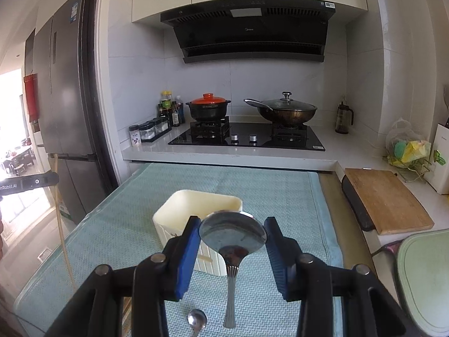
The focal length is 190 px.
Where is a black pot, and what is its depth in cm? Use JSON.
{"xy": [207, 112], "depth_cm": 98.3}
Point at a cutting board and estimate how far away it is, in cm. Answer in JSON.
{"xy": [395, 210], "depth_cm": 36.9}
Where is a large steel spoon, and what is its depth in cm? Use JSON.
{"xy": [235, 235], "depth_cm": 10.4}
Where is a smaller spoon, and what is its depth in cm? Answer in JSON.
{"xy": [196, 317], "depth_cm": 26.1}
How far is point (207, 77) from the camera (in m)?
1.213
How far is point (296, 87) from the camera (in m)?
1.129
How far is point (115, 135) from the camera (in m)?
0.846
